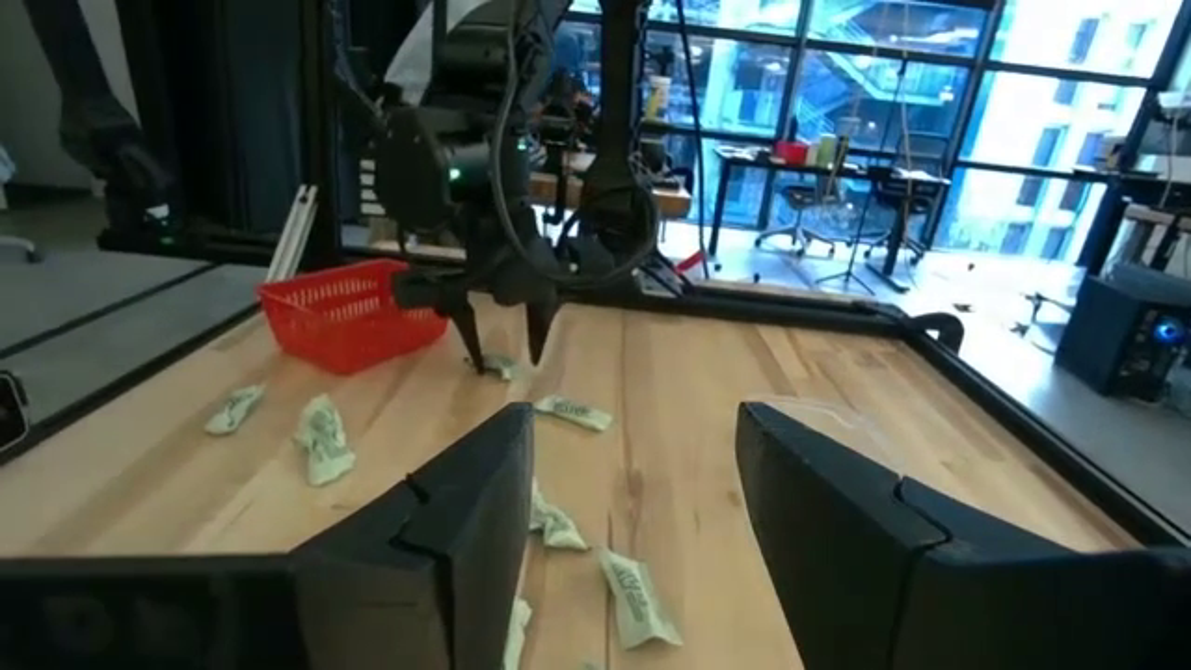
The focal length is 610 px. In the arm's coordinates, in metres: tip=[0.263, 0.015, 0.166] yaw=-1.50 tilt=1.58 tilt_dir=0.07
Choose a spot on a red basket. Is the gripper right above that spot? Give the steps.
Red basket: pixel (341, 326)
Spot straight below the gripper: below the image
Gap right in the image ≈ -0.202 m
Gap up in the image ≈ 0.355 m
Image right, in the arm's axes = (cos(yaw), sin(yaw)) = (cos(-1.50), sin(-1.50)) = (0.071, -0.997)
Image up, in the arm's axes = (-sin(yaw), cos(yaw)) = (0.997, 0.071)
Move = gap right × image right + gap up × image up = -0.202 × (0.071, -0.997) + 0.355 × (0.997, 0.071) = (0.340, 0.227) m
Target = tip + move = (0.263, 0.015) + (0.340, 0.227) = (0.603, 0.242) m
Distance to move = √(0.340² + 0.227²) = 0.409 m
Lined up (within 0.02 m)? 0.409 ≥ 0.02, so no
